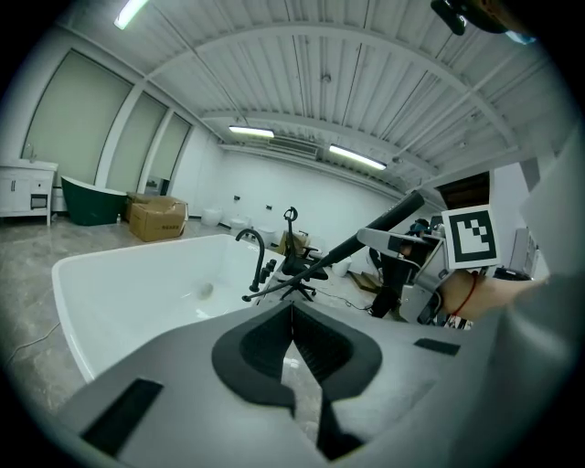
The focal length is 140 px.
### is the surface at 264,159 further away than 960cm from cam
No.

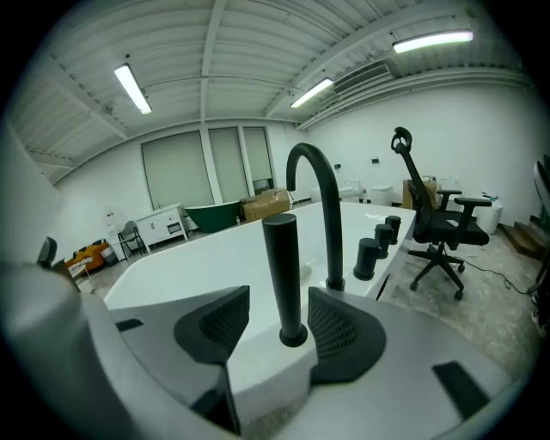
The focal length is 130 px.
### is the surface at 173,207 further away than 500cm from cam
No.

